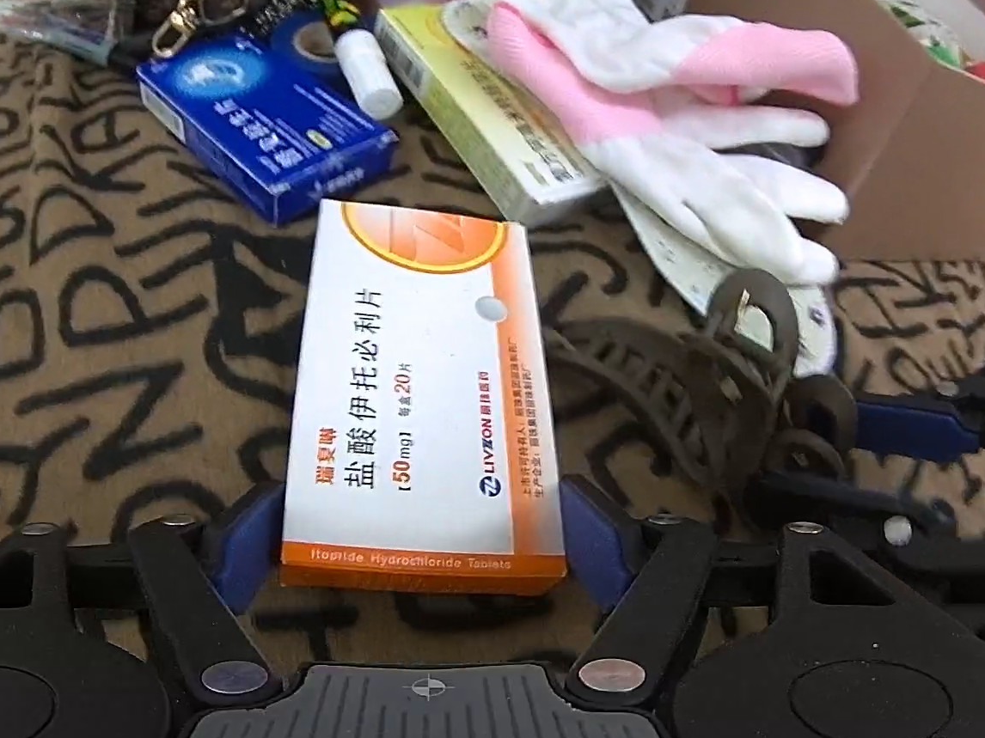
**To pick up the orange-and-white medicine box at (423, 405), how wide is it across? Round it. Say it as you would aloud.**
six centimetres

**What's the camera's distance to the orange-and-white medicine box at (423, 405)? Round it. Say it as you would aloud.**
fifteen centimetres

